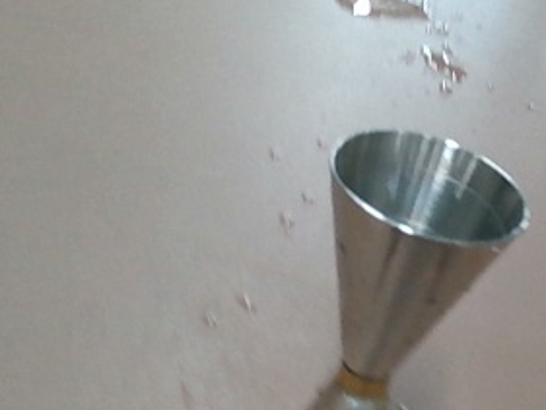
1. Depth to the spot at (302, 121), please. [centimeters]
44.0 cm.
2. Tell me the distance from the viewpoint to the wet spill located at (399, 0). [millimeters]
663 mm.
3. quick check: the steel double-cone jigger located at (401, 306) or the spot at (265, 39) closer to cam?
The steel double-cone jigger located at (401, 306).
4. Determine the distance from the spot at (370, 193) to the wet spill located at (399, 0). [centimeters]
51.5 cm.
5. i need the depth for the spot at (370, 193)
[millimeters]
186 mm.
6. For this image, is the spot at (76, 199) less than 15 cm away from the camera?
Nope.
